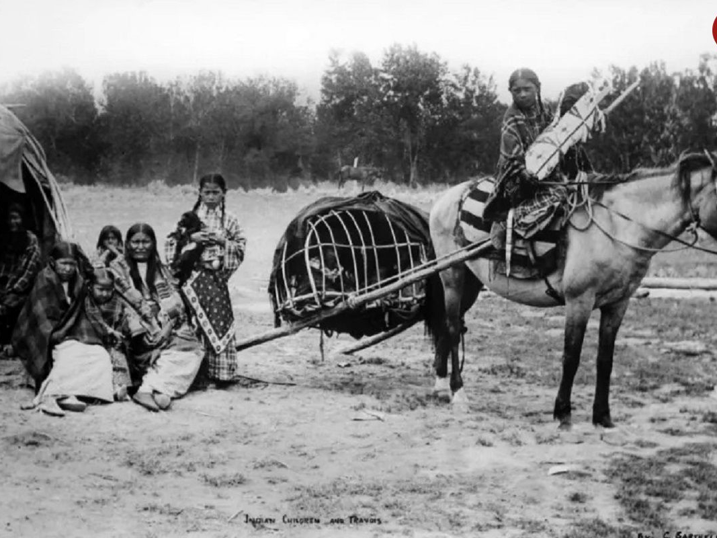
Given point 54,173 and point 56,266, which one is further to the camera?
point 54,173

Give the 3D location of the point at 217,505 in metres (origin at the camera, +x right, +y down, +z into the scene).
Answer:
(-0.67, 1.13, 3.93)

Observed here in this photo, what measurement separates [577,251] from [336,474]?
209 centimetres

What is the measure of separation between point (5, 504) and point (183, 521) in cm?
83

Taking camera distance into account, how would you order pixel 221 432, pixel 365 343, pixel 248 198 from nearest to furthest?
1. pixel 221 432
2. pixel 365 343
3. pixel 248 198

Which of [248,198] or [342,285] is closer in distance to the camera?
[342,285]

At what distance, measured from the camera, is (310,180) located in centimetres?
804

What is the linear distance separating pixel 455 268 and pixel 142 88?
9.34ft

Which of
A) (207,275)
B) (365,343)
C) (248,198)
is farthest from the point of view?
(248,198)

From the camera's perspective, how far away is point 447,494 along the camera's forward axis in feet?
13.6

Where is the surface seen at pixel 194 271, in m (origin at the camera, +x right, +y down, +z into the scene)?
(-1.19, 0.02, 5.98)

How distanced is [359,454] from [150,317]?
2.01 metres

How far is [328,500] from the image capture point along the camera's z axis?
4028 millimetres

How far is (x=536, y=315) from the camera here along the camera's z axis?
9.67m

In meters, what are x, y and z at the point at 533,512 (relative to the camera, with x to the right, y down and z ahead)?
(0.84, 1.16, 3.91)

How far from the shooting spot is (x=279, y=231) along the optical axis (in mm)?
11365

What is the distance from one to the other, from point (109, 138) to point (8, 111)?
85 cm

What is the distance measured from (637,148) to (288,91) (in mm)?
2960

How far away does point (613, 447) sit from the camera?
16.2 ft

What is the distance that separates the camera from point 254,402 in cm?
571

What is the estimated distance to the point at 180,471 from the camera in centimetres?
435

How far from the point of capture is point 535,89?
532 cm

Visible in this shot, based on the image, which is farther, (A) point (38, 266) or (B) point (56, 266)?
(A) point (38, 266)
